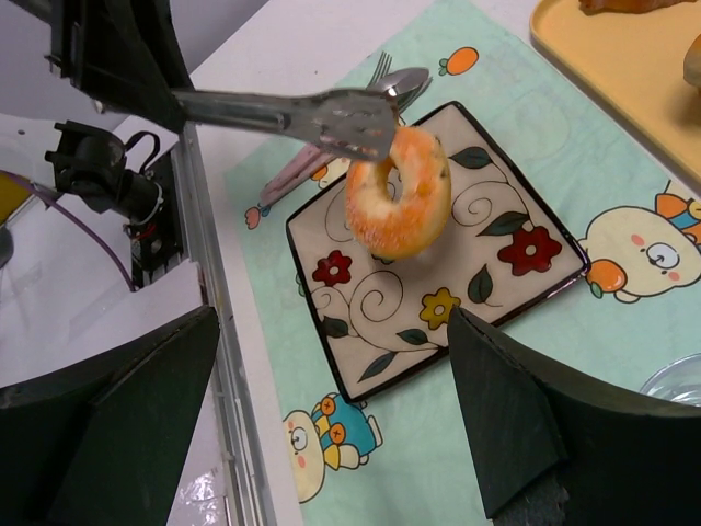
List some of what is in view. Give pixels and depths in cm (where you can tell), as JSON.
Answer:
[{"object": "flowered square plate", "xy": [516, 247], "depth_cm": 32.3}, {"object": "bread", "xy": [400, 195]}]

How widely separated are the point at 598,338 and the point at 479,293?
8.5 cm

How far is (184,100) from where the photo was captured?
0.338 meters

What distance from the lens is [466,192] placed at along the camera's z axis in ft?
1.195

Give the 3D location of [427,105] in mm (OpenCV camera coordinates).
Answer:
(78, -167, 436)

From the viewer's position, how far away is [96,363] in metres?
0.091

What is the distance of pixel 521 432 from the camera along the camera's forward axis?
9.1 centimetres

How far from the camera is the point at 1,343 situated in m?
0.748

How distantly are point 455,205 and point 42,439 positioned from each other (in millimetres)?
343

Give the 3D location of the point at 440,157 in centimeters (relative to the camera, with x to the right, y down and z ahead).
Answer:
(6.3, -7.8, 29.8)

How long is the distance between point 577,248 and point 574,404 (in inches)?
10.05

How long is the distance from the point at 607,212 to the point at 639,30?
0.165 m

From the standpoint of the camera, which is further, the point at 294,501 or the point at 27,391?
the point at 294,501

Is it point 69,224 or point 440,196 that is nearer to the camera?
point 440,196

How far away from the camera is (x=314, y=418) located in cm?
37.2

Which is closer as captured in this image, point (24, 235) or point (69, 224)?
point (69, 224)

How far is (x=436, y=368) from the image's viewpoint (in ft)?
1.089

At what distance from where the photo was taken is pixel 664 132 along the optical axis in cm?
30.6
